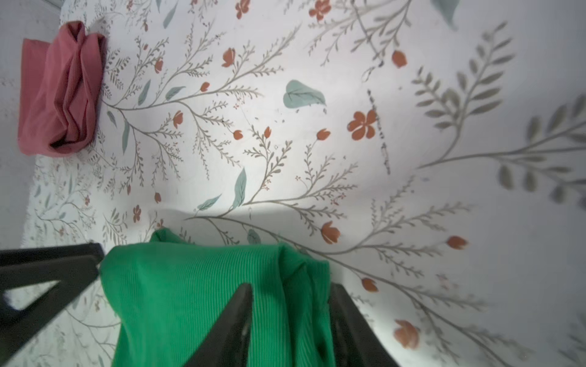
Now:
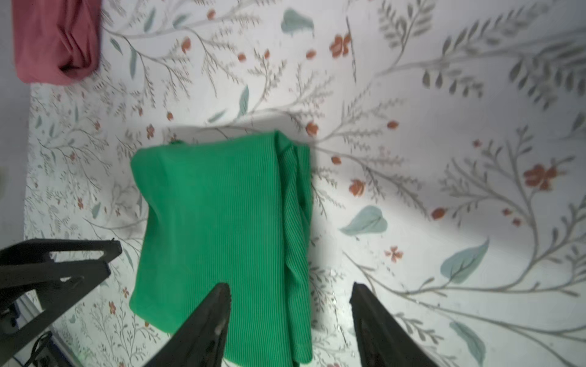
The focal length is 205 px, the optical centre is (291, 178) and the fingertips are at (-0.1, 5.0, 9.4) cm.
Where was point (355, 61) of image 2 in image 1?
[385, 145]
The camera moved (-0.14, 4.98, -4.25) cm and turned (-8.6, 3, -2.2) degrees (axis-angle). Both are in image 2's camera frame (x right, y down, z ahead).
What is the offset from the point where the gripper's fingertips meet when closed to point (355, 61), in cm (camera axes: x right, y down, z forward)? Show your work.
Match in image 1: (385, 145)
Lens distortion: small, but non-square pixels can throw off triangulation
Estimated depth ≈ 15.1 cm
Right of the camera ≈ 4.7 cm
Down from the camera ≈ -8.1 cm
Offset = (right, down, depth) − fingertips = (4.7, -8.1, 15.1) − (-0.1, 5.0, 9.4) = (4.8, -13.1, 5.7) cm
Is that point where the fingertips would close? no
